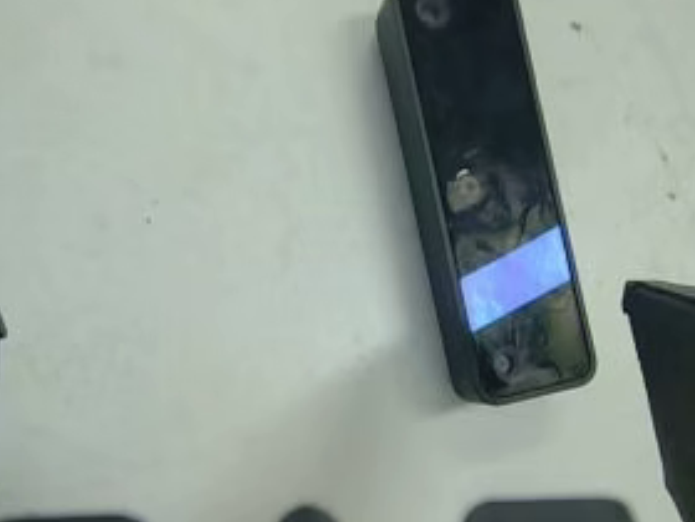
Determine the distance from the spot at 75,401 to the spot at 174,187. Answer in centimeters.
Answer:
Approximately 4.7 cm.
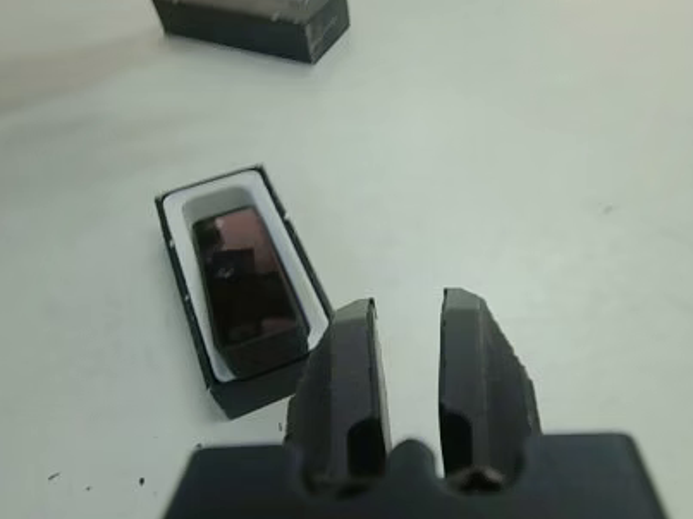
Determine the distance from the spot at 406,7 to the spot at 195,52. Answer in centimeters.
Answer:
Approximately 14.5 cm.
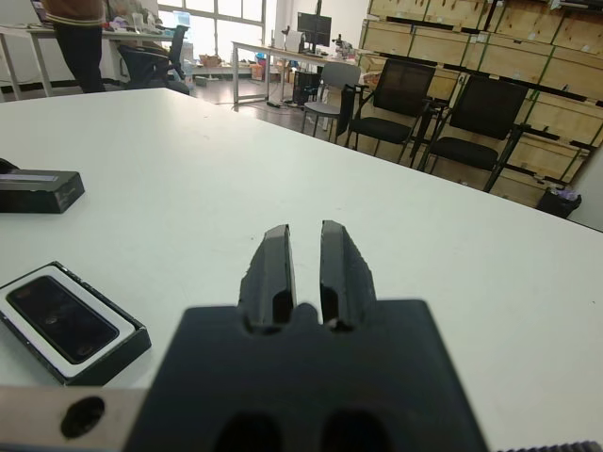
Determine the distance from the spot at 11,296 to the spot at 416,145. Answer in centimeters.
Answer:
Approximately 253.9 cm.
